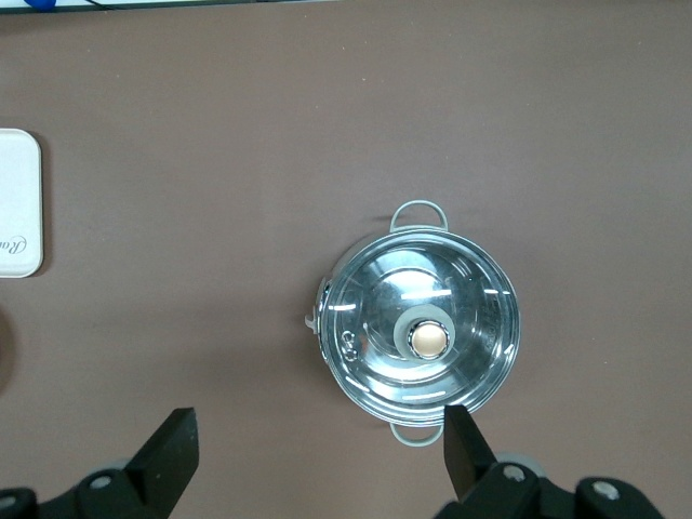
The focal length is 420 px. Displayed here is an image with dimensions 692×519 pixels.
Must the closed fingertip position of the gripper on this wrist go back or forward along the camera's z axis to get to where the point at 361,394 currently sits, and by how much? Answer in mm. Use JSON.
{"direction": "forward", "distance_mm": 349}

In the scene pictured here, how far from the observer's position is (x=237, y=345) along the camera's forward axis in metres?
0.639

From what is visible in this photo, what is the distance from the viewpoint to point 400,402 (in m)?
0.530

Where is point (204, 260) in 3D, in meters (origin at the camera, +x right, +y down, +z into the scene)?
(-0.218, -0.002, 0.633)

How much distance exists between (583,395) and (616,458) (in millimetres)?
117

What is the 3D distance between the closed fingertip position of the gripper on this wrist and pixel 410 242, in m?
0.374

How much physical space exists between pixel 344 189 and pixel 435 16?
0.290 metres

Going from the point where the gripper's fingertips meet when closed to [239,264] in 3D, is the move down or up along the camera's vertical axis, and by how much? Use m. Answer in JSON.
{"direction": "up", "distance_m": 0.055}

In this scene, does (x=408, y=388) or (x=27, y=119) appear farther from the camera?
(x=27, y=119)

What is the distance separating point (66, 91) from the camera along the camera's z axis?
62.1 cm

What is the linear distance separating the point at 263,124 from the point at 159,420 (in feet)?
1.573

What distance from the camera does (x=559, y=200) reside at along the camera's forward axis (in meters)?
0.631

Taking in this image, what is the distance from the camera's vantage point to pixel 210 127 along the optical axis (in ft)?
2.047

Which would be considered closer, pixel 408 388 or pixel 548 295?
pixel 408 388

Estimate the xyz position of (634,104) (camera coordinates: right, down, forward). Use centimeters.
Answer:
(43.0, -23.7, 62.4)

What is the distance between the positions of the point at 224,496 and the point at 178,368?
215 mm

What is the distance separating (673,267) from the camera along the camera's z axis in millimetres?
636

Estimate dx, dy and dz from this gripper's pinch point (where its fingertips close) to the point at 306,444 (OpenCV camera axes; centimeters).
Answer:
(-5.5, 22.6, 48.3)

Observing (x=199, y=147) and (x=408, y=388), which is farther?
(x=199, y=147)

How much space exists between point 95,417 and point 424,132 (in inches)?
26.30

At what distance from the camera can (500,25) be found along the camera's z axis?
619mm

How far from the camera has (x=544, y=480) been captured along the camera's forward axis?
0.104m

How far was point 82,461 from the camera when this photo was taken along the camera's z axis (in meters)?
0.645

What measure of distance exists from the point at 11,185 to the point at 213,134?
313mm

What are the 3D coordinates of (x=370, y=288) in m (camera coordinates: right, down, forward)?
(0.031, 0.038, 0.597)
